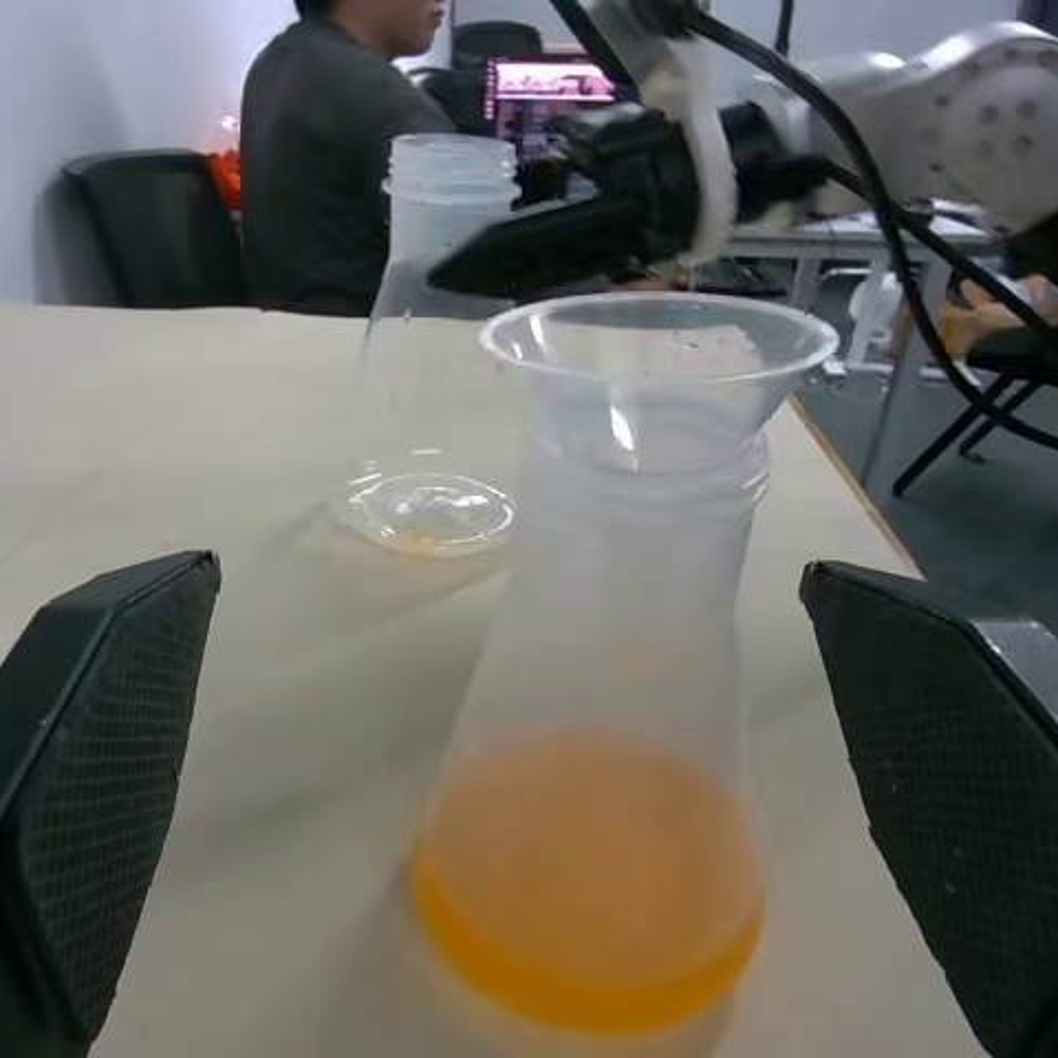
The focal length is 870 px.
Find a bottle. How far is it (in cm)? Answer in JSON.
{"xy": [424, 494], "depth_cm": 38.2}
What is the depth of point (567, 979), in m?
0.19
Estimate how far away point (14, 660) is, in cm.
6.8
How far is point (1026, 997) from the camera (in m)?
0.06
